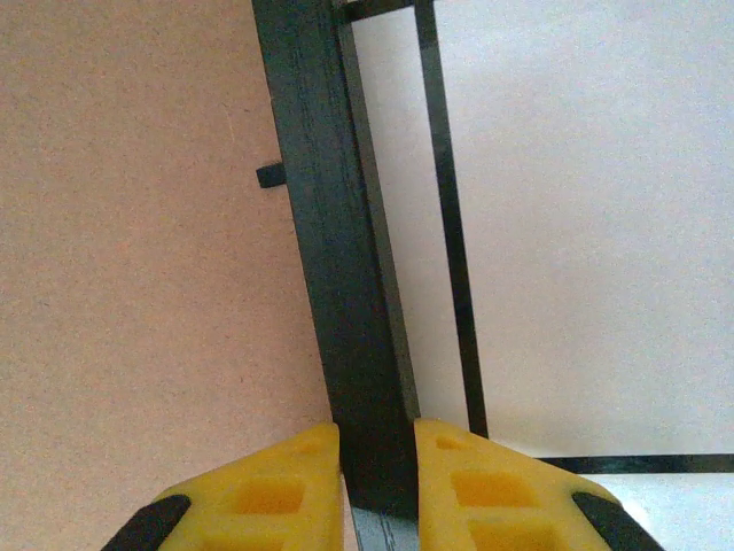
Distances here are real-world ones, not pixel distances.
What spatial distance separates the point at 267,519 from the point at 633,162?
0.283ft

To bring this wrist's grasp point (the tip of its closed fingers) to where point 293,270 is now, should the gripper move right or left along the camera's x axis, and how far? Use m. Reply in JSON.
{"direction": "left", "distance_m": 0.019}

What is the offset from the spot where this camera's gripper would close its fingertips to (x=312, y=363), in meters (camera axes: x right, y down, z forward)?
(-0.015, -0.015, 0.012)

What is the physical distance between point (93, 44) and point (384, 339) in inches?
3.86

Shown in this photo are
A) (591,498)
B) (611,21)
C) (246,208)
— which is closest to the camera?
(591,498)

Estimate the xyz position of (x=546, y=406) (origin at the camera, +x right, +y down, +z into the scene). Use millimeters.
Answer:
(38, 26, 94)

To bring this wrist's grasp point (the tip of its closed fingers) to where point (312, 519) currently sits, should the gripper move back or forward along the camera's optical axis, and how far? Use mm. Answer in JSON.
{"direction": "back", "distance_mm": 35}

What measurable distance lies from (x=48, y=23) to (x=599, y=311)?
0.466 feet

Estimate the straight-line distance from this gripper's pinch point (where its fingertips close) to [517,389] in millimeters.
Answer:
32

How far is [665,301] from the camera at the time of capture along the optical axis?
86mm

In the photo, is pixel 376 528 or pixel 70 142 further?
pixel 70 142

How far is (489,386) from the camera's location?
0.096m

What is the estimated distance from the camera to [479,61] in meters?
0.088

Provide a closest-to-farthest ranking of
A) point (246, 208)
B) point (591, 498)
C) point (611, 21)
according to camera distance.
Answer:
point (591, 498) → point (611, 21) → point (246, 208)

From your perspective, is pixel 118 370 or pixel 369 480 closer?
pixel 369 480

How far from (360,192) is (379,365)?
0.033 metres

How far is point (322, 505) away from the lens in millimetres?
61

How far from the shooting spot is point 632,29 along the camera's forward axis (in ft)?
0.267

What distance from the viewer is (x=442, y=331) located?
97 mm

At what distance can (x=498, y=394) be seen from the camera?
0.096m

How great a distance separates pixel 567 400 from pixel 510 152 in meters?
0.052

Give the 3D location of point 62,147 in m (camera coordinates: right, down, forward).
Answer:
(-0.076, -0.033, 0.113)

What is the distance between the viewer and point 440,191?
9.3 cm

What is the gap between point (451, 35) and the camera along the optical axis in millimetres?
88

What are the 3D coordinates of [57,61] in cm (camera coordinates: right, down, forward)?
(-7.5, -5.3, 10.9)

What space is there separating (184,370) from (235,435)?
0.021m

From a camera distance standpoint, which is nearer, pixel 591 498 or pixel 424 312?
pixel 591 498
